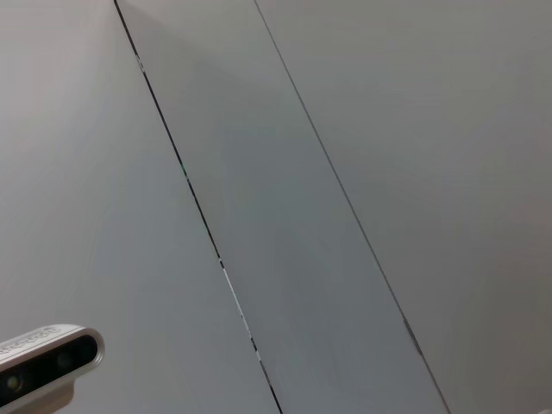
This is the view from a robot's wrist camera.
What is the distance between the camera and the surface at (148, 398)? Answer in inches. Round it. Digits only.
34
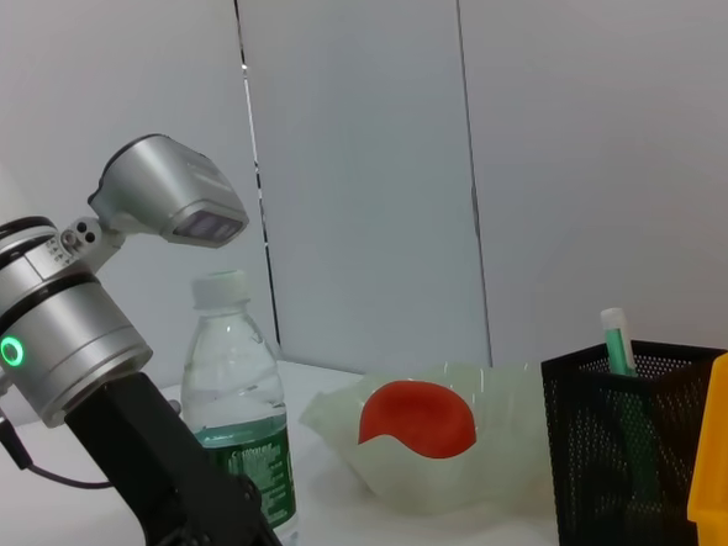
What is the distance between the camera and the surface at (221, 14)? Answer in inches. Round it. Digits only.
39
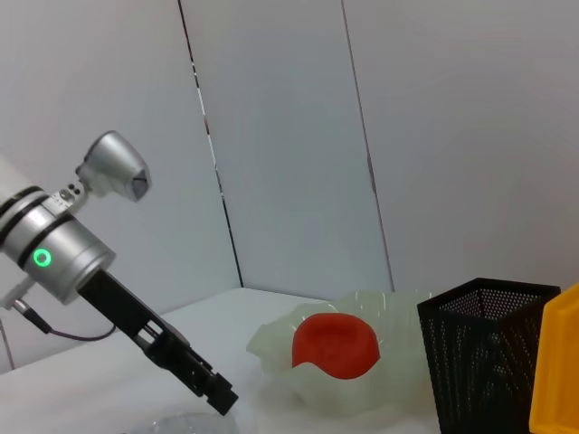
What is the distance between the camera and the surface at (395, 128)? Answer in inches. Round it. Digits only.
26
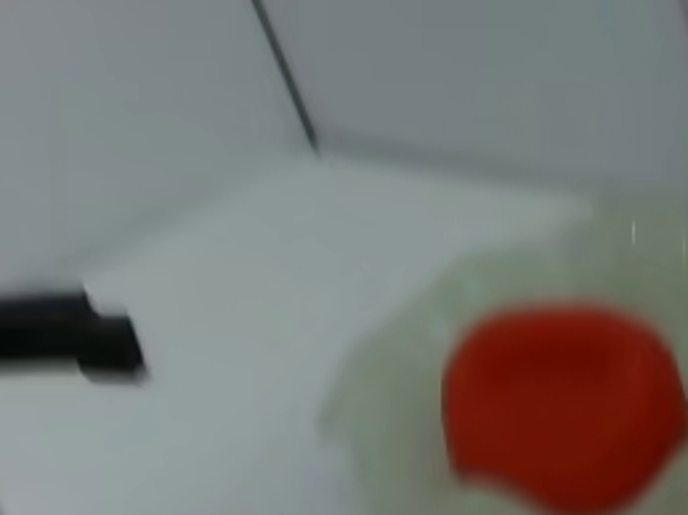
What is the distance between the camera and the surface at (19, 396)? Answer in inches. Round it. Digits only.
31
